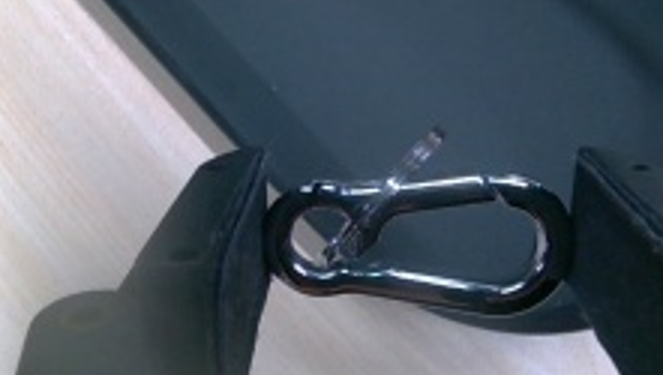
### what is distance of the spot at pixel (541, 37) to the camera
Report lengths in millimetres. No need to be exact. Just the number.
199

### depth of the spot at pixel (178, 187)
Report lengths in millimetres. No need to be exact. Just the number.
198

### From this vantage point, how far off is the spot at pixel (181, 157) (millimetres)? No need to be exact. Just the number.
198

### From this vantage point, how far off is the spot at pixel (337, 199) (millimetres)? No need to be exact. Just the number.
93

